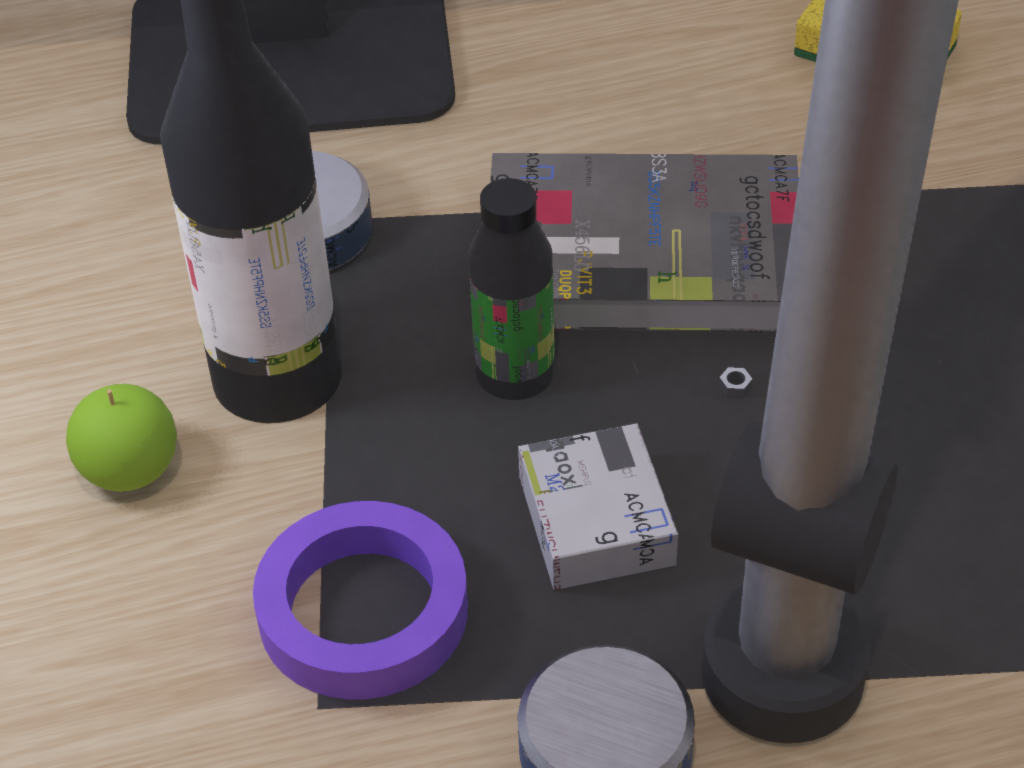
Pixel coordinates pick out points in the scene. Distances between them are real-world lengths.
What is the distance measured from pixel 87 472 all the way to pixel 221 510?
7.5cm

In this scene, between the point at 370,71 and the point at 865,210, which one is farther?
the point at 370,71

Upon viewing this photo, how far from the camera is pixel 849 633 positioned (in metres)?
0.947

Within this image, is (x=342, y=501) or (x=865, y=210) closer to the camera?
(x=865, y=210)

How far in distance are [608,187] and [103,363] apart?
1.066 ft

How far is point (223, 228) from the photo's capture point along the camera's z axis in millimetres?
989

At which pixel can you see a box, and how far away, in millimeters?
(597, 506), 1015 millimeters

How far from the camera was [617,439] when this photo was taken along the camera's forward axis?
104.6 cm

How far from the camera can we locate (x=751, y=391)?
43.51 inches

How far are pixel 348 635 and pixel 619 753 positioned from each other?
170 mm

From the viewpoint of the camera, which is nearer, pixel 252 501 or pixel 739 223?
pixel 252 501

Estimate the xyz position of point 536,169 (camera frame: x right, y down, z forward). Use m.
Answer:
(0.015, -0.134, 1.203)

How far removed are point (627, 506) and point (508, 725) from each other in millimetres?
135

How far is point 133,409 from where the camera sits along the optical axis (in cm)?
103.8

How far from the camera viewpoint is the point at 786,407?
81.2cm

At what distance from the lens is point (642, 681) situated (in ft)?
3.054

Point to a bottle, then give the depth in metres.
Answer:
(511, 293), 1.043 metres

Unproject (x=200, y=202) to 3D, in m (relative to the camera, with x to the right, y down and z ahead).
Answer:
(-0.159, -0.093, 0.980)

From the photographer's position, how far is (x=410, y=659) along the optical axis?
95.8cm
